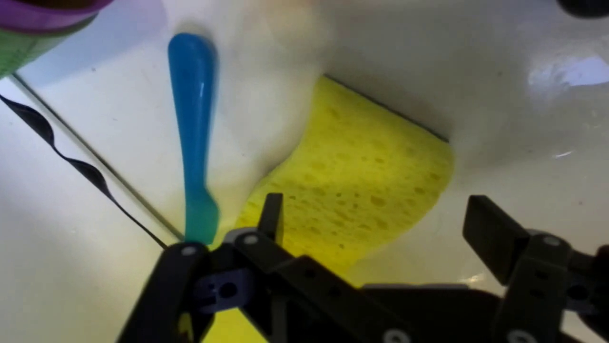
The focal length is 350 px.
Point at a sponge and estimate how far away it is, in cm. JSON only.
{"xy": [357, 176], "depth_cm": 16.2}
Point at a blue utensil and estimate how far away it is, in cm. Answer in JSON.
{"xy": [192, 134], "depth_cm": 19.3}
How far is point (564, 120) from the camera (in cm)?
15.0
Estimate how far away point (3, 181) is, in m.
0.227
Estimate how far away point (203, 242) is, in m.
0.239
